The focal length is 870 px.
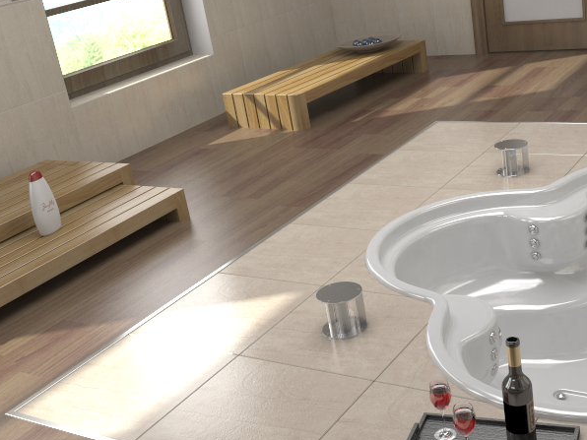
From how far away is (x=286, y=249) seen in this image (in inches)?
140

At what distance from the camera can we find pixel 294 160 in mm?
4680

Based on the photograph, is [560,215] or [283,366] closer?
[283,366]

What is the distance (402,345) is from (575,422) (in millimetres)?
650

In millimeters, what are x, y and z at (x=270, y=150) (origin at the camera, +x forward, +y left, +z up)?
(4960, 129, 395)

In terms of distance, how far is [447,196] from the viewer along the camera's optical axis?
12.4 ft

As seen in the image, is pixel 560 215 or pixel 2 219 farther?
pixel 2 219

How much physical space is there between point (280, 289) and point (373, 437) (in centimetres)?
102

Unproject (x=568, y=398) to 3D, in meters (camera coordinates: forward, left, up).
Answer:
(3.35, -1.08, -0.70)

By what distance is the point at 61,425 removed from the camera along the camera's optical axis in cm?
259

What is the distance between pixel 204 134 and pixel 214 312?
2.61 m

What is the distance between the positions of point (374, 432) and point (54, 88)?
3274 millimetres

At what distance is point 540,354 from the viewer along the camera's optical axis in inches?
141

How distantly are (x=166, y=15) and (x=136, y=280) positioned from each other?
2777mm

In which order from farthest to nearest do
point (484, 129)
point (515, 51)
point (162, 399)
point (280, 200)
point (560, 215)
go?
point (515, 51)
point (484, 129)
point (280, 200)
point (560, 215)
point (162, 399)

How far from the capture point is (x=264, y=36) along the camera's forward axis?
20.8ft

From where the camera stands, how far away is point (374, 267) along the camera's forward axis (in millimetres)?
3184

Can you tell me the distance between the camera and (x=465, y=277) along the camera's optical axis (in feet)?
12.2

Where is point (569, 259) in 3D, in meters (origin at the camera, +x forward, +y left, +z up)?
(3.56, -1.15, -0.16)

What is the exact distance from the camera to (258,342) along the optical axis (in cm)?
285

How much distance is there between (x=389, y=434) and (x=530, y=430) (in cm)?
39

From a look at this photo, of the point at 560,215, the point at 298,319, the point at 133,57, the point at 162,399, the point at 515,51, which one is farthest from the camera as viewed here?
the point at 515,51

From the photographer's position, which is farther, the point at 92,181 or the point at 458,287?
the point at 92,181
